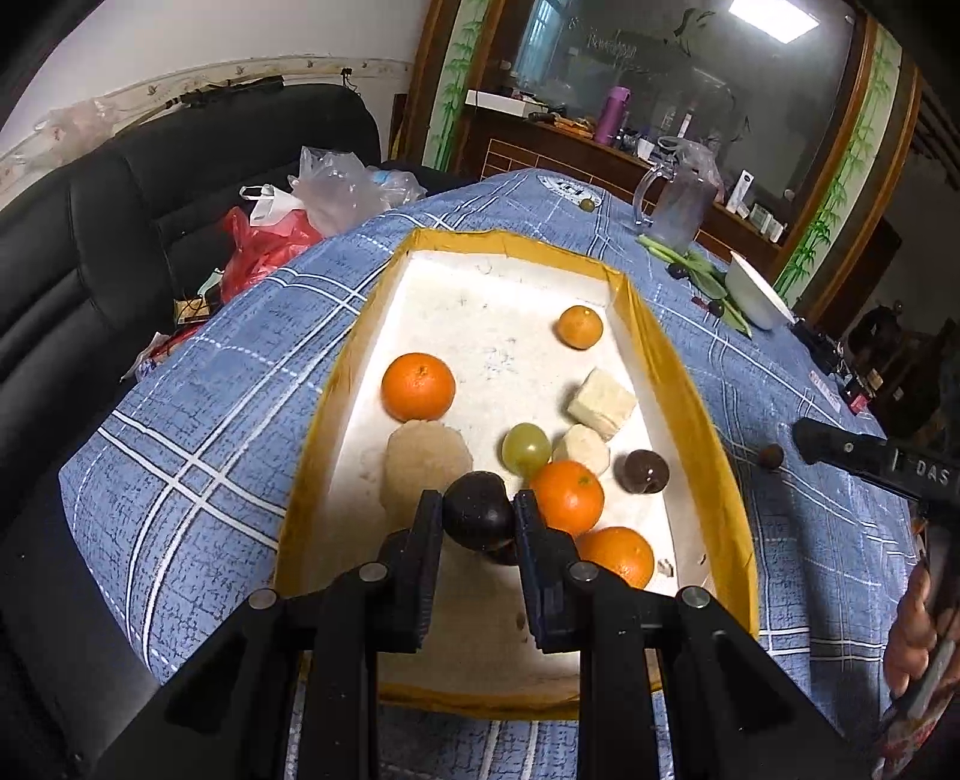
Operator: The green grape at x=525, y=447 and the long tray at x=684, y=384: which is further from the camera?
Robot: The long tray.
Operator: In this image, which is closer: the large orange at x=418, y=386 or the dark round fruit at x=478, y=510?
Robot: The dark round fruit.
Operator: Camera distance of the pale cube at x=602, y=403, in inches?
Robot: Approx. 7.7 in.
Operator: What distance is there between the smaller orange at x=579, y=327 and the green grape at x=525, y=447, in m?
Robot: Approx. 0.118 m.
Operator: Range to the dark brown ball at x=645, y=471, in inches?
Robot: Approx. 7.2 in.
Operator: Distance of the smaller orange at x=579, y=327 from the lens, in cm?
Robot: Approx. 25.0 cm.
